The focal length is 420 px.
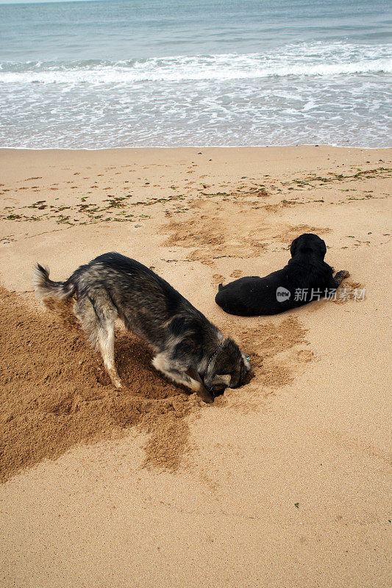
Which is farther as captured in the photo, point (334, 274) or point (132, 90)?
point (132, 90)

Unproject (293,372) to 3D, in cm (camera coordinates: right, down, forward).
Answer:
(90, 72, 387)

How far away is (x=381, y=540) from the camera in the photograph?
244cm

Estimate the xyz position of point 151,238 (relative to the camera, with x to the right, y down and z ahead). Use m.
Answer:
(-0.71, -0.88, 6.67)

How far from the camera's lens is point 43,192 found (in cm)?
883

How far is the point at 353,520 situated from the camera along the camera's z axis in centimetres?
256

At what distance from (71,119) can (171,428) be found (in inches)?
535

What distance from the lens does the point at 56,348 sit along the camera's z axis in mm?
4309

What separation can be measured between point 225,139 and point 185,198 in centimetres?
433

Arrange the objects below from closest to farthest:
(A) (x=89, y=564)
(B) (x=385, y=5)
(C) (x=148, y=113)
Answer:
(A) (x=89, y=564)
(C) (x=148, y=113)
(B) (x=385, y=5)

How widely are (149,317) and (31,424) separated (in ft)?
4.71

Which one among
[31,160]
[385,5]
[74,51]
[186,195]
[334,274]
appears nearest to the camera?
[334,274]

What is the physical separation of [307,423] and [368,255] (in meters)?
3.25

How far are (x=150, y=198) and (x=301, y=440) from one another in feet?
19.9

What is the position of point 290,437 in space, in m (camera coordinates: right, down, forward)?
(0.72, 1.09, 3.17)

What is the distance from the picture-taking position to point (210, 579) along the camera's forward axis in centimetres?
236

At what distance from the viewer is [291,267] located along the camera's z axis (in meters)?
5.03

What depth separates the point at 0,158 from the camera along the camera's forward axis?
11.0 meters

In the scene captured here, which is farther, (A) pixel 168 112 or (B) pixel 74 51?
(B) pixel 74 51

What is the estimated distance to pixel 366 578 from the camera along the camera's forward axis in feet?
7.50

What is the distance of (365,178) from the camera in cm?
828

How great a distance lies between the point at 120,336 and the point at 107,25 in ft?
163

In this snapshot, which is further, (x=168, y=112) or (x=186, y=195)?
(x=168, y=112)
